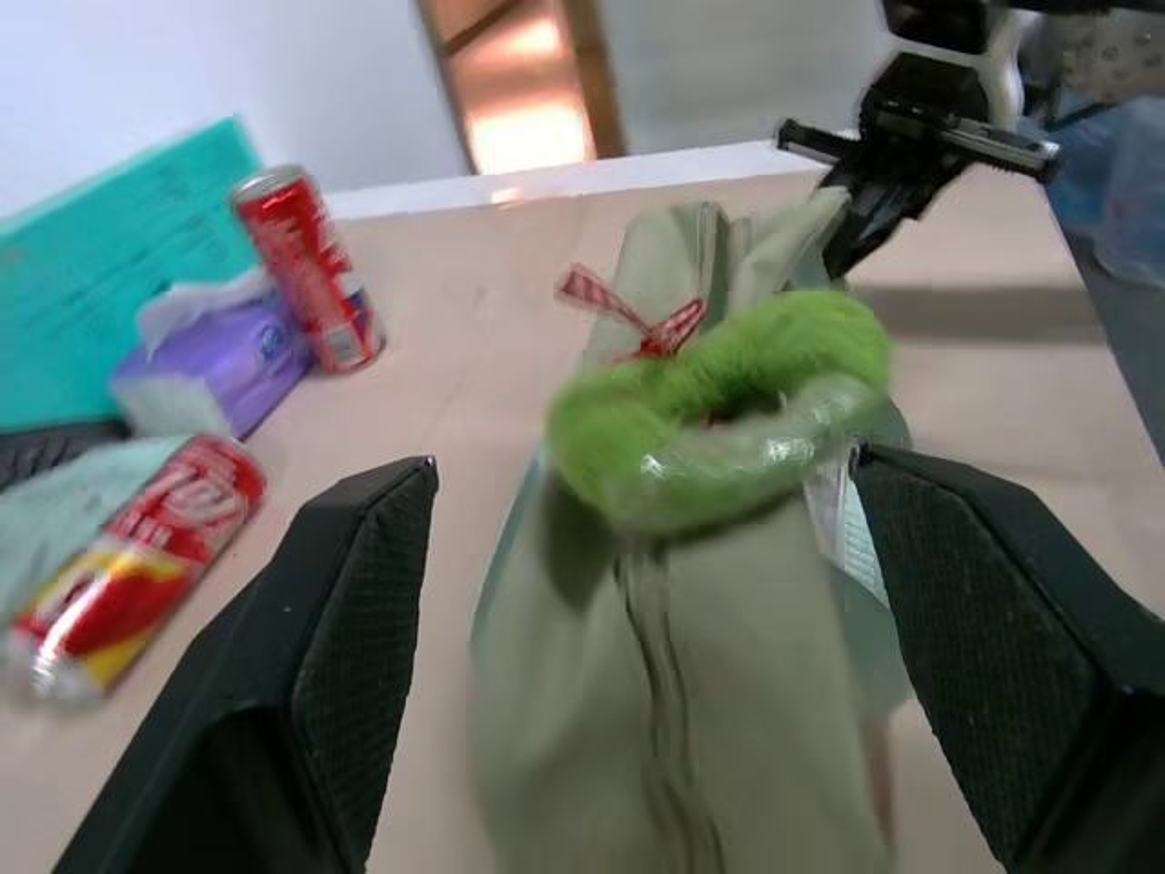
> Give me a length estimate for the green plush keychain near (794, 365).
Around 0.074 m long.
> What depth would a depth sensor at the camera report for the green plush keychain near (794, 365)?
Around 0.155 m.
